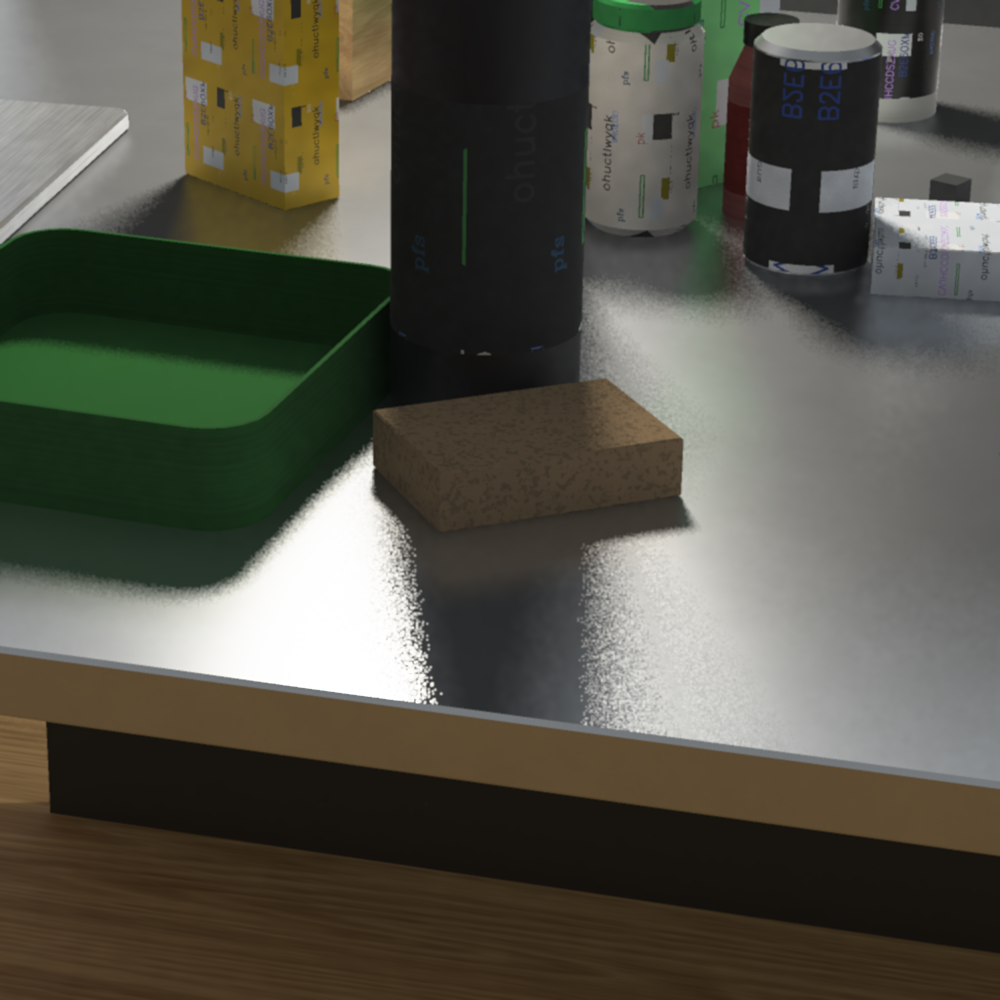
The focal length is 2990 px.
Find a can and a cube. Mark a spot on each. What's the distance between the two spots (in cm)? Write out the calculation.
Can: pixel (811, 150), depth ≈ 152.9 cm
Cube: pixel (950, 188), depth ≈ 166.6 cm
Gap across the image ≈ 9.2 cm
Depth gap = 166.6 - 152.9 = 13.7 cm
Distance = √(gap across the image² + depth gap²) = √(9.2² + 13.7²) = 16.5 cm
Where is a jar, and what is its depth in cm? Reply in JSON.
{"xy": [644, 116], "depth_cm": 158.9}
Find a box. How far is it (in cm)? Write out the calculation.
Pixel: (526, 454)
Edge pixels: (382, 474), (676, 434)
Size in pixels = √((676 - 382)² + (474 - 434)²) = 297 px
Actual size ≈ 12.8 cm
Distance = focal length · actual size / size in pixels = 2990 · 12.8 / 297 = 128.9 cm
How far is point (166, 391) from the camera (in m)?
1.39
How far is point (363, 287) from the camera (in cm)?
143.2
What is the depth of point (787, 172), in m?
1.54
